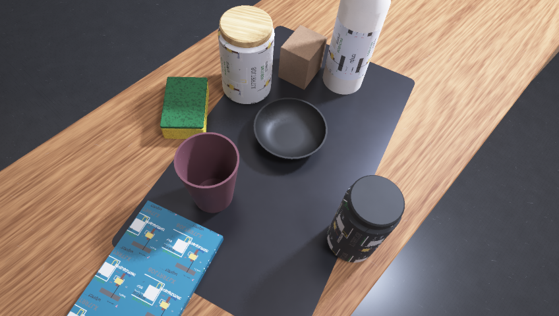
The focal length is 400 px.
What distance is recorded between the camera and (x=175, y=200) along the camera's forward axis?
62.2 cm

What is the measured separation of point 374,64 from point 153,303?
58.8cm

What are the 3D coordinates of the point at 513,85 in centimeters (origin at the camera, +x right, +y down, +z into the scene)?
(46.7, -14.5, 79.3)

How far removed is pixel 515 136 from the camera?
5.853 ft

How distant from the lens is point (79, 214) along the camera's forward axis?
1.971 feet

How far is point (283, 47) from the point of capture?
2.289 feet

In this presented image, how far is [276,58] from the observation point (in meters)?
0.789

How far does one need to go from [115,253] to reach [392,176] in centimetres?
44.7

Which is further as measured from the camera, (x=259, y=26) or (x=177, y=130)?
(x=177, y=130)

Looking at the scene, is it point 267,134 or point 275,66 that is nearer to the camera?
point 267,134

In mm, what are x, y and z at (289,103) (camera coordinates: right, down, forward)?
(18, -97, 705)

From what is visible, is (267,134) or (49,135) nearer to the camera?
(267,134)

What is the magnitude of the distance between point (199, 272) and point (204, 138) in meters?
0.187

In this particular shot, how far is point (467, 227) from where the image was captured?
1545 millimetres

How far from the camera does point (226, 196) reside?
57.2cm

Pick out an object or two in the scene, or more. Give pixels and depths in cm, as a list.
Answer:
- box [301, 56]: 68.9 cm
- sponge [184, 107]: 66.7 cm
- jar [365, 218]: 46.7 cm
- bowl [290, 128]: 70.0 cm

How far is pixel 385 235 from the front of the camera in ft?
1.615

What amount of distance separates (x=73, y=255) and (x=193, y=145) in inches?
9.21
